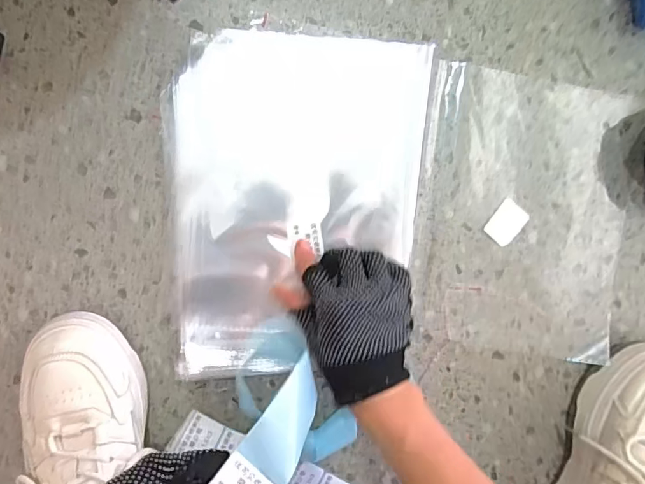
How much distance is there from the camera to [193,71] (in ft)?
1.286

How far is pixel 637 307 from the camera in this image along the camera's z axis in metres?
0.492

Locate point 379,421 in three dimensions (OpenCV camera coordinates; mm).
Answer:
(42, 134, 356)

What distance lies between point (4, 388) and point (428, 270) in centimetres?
40.1

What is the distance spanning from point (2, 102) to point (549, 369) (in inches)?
21.99

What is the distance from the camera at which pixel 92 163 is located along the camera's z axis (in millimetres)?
395

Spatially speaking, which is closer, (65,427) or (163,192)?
(65,427)

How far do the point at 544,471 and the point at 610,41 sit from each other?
0.421m

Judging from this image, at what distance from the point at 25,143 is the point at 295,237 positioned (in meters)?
0.247

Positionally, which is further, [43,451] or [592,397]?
[592,397]

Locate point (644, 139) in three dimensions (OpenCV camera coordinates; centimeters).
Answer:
(30.6, -9.8, 47.7)

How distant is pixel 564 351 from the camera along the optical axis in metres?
0.479

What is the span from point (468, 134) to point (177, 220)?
27.9 centimetres

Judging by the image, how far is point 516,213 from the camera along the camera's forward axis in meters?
0.459

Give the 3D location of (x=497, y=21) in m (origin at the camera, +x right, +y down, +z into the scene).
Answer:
(0.159, -0.201, 0.445)

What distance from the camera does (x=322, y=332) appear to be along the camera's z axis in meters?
0.367

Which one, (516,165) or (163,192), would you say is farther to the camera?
(516,165)

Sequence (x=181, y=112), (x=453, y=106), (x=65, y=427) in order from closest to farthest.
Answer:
(x=65, y=427) < (x=181, y=112) < (x=453, y=106)

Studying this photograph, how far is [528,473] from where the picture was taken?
1.600 feet

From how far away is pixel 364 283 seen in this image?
374mm

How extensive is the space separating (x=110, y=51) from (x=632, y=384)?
0.542 m

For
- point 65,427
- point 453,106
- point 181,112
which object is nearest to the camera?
point 65,427

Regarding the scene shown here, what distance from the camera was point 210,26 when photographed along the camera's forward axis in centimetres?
40.2
